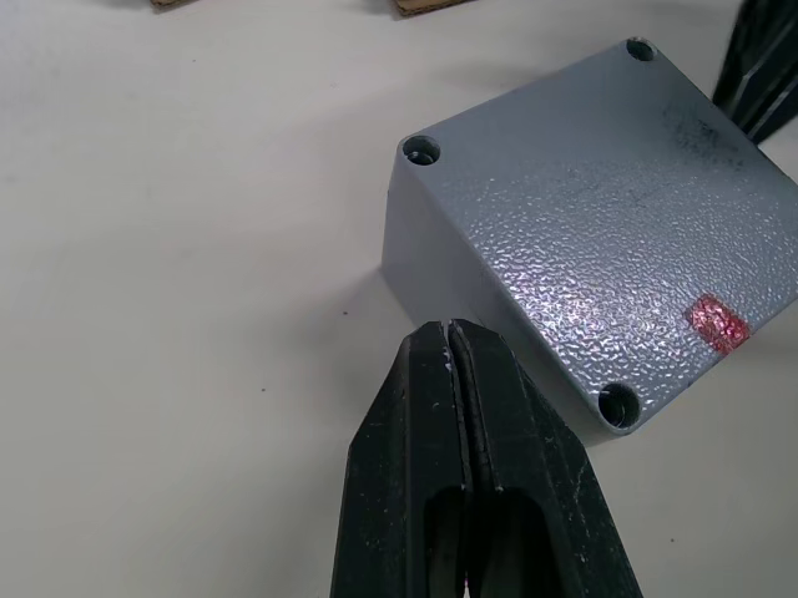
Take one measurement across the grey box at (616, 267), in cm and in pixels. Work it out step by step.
Actual size ≈ 7.3 cm
Opposite edges: (483, 105), (703, 372)
Size in pixels = √((703 − 483)² + (372 − 105)²) = 346 px
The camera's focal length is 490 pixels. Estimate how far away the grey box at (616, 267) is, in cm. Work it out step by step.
Distance from the camera = focal length × actual size ÷ size in pixels = 490 × 7.3 ÷ 346 = 10.3 cm
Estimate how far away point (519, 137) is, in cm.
11.0
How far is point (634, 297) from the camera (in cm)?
9.7
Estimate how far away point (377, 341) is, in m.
0.144
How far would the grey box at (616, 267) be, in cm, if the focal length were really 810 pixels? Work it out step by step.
Distance from the camera = focal length × actual size ÷ size in pixels = 810 × 7.3 ÷ 346 = 17.1 cm
